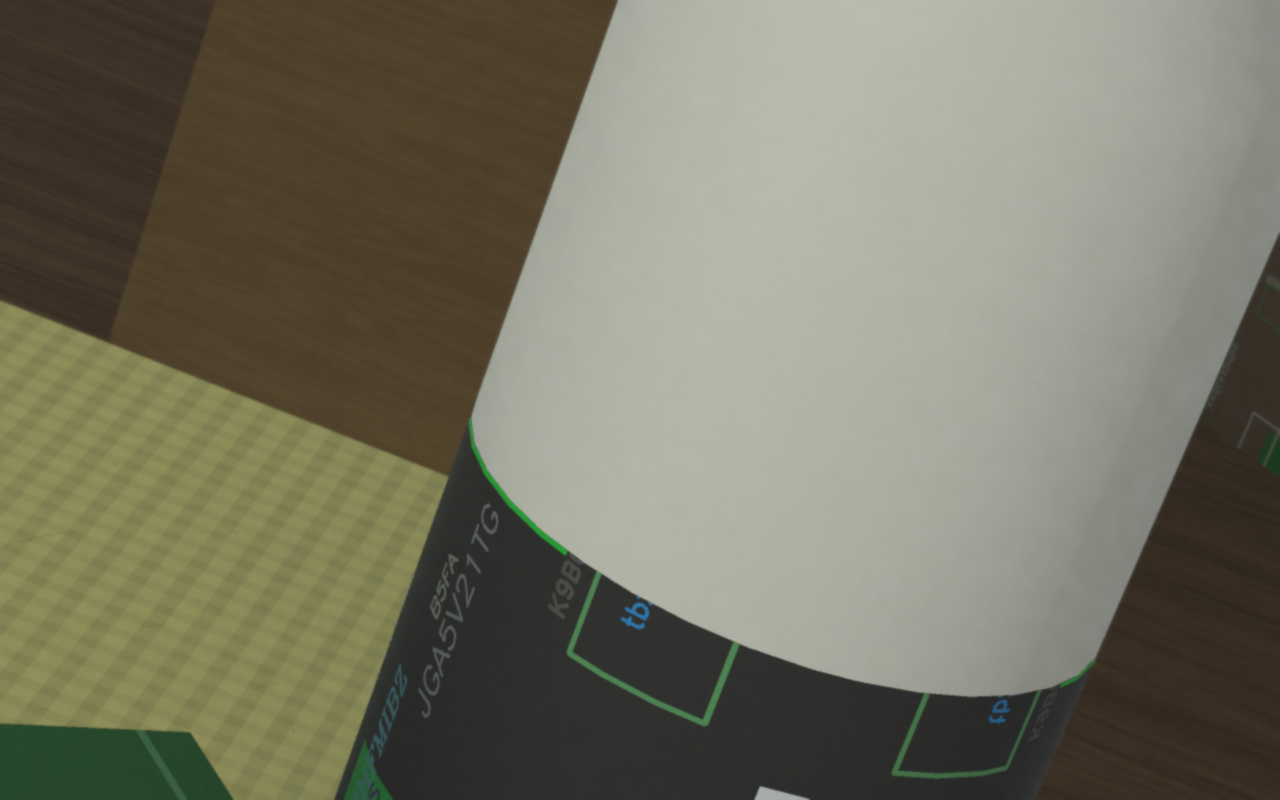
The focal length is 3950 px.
Question: If you stretched a string from point 740,357 straight to point 1043,790, how long would it be in m?
Answer: 2.174

Question: between point 1034,738 and point 1043,790 which is further from camera
Answer: point 1043,790

Question: What is the direct line distance between point 1034,738 and point 415,586 in m?
Answer: 0.084

Question: What's the camera depth reading for point 1245,690 in m?
Answer: 2.878

Question: What's the depth to point 39,701 in m?
Answer: 0.730

Question: How far off is point 415,586 from whoever took this picture in m?
Answer: 0.519

Question: Give me the range from the camera to point 740,357. Use m.
Answer: 0.468

Question: distance from point 1245,690 to point 635,178 in m?
Answer: 2.454

